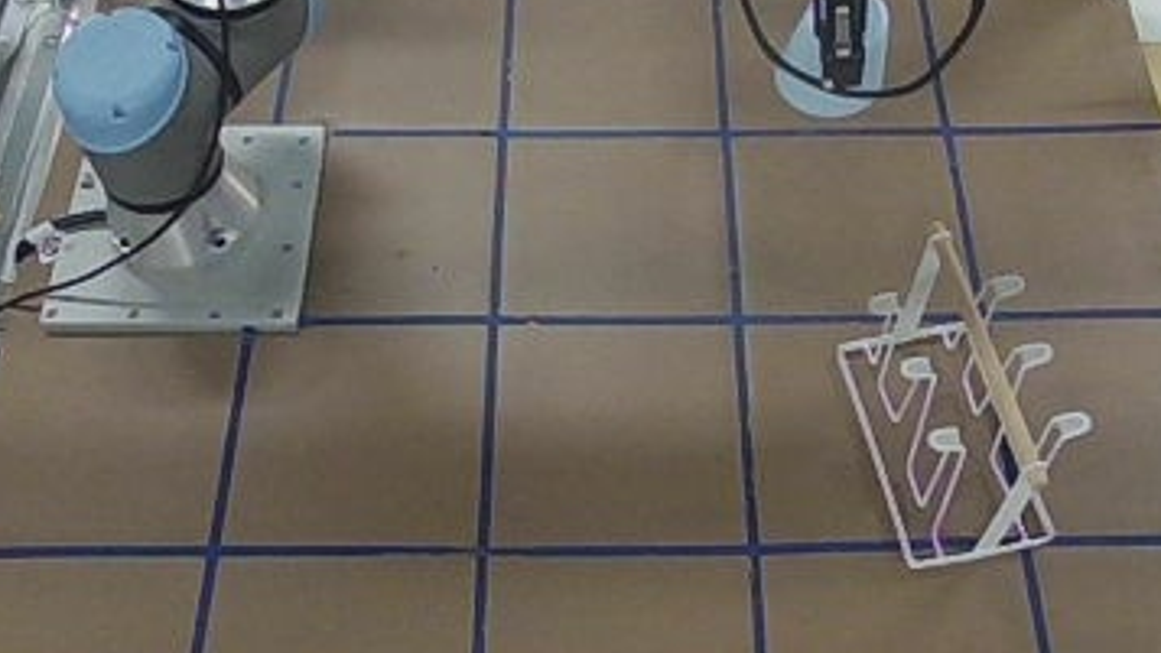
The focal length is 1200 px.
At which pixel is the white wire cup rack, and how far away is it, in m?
(938, 394), 1.139 m
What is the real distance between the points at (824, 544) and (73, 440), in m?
0.698
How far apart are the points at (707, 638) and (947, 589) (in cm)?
21.4
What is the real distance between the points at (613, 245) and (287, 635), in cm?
49.5
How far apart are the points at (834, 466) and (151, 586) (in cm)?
61.7
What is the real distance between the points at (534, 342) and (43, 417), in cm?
46.6
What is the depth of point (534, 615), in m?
1.035
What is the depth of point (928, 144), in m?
1.288
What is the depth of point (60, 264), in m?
1.205
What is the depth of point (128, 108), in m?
1.017
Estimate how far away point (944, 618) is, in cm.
102.9
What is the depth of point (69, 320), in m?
1.175
